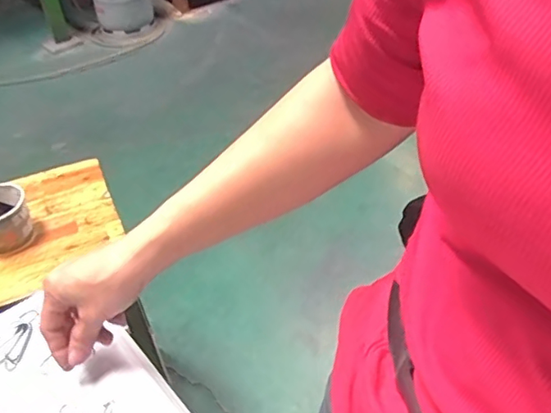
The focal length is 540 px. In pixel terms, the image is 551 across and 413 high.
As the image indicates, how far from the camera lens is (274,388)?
4.580 ft

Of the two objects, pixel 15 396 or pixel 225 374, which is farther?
pixel 225 374

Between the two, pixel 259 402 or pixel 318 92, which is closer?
pixel 318 92

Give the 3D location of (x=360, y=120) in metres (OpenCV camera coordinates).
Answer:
(0.060, -0.062, 0.390)

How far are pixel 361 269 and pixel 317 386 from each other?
51.0 cm

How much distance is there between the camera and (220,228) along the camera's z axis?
0.43 metres

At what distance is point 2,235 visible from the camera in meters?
0.81

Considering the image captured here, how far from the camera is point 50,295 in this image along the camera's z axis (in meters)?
0.42

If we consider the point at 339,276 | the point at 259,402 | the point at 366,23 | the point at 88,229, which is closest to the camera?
the point at 366,23

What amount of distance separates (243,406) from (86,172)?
726 millimetres

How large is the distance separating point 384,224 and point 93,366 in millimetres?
1459

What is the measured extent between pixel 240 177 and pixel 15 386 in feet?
0.89

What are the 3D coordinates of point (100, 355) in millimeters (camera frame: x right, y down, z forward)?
(-152, 130, 467)

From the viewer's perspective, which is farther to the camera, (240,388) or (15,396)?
(240,388)

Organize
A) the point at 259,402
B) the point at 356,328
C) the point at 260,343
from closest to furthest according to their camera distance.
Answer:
the point at 356,328 < the point at 259,402 < the point at 260,343

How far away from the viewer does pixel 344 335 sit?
15.66 inches

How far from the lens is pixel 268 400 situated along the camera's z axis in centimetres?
136.6

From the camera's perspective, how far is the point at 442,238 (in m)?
0.28

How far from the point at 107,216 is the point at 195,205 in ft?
1.79

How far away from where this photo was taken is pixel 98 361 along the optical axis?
46.9cm

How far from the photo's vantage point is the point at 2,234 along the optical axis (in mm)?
810

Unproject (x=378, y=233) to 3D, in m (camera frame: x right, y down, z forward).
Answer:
(0.344, 0.092, 1.822)

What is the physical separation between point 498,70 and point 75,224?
2.733 feet
